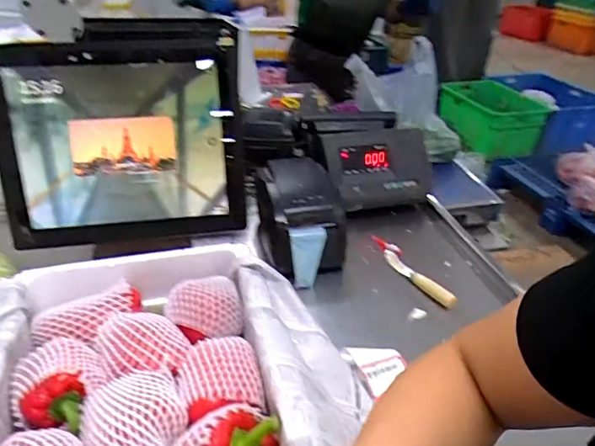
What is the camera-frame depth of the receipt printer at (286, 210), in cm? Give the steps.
Edge pixels: (295, 157), (295, 282)
Physical span parallel to the image plane ≈ 24.4 cm
Span in pixels = 282 - 157 = 125 px
Focal length ≈ 470 px
Depth = focal length · physical span / span in pixels = 470 · 24.4 / 125 = 91.7 cm
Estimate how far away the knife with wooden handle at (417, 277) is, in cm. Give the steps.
Edge pixels: (371, 237), (452, 307)
Physical span parallel to the image plane ≈ 20.4 cm
Span in pixels = √((452 - 371)² + (307 - 237)²) = 107 px
Depth = focal length · physical span / span in pixels = 470 · 20.4 / 107 = 89.6 cm
